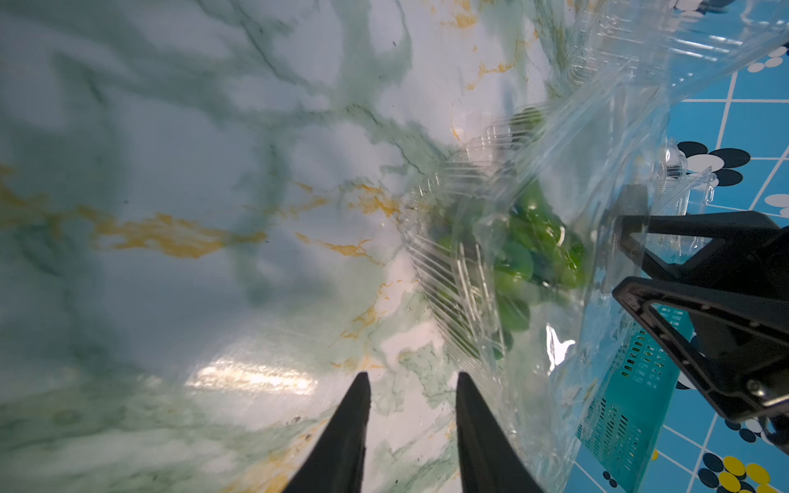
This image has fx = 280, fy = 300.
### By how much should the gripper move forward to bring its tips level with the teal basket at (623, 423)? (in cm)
about 15.1cm

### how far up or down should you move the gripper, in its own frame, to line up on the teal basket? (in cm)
28.2cm down

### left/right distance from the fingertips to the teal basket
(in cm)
27.9cm right

